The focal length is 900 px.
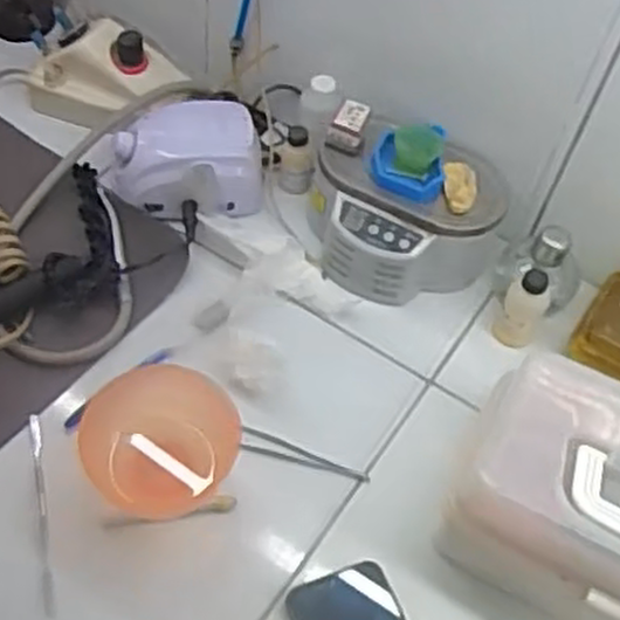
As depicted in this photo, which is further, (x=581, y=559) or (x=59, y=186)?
(x=59, y=186)

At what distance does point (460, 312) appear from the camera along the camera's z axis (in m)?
0.875

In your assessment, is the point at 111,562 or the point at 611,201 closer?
the point at 111,562

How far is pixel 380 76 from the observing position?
87.0 cm

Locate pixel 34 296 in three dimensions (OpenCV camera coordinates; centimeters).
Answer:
(-25.1, -1.2, 79.9)

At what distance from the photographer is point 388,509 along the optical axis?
751 millimetres

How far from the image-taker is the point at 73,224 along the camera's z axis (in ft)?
2.865

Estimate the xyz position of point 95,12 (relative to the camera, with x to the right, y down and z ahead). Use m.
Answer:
(-0.235, -0.327, 0.958)

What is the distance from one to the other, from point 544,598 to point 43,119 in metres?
0.675

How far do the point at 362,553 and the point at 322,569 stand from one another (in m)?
0.034

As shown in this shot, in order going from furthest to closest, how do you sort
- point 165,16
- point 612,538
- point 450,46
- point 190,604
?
point 165,16, point 450,46, point 190,604, point 612,538

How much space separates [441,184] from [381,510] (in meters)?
0.289

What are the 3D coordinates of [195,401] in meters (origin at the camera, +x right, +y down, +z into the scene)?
(-0.092, 0.074, 0.719)

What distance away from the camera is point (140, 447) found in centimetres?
72.1

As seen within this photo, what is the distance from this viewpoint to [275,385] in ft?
2.596

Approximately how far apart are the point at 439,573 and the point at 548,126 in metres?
0.406

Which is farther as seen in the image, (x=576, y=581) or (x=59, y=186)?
(x=59, y=186)

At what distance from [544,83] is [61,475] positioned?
0.538 m

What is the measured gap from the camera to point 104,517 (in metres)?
0.715

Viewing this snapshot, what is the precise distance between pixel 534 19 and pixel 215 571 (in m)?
0.524

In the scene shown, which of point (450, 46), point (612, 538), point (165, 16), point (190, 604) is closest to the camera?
point (612, 538)

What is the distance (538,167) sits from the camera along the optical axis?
0.867 meters

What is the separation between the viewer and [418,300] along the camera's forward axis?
0.871 metres
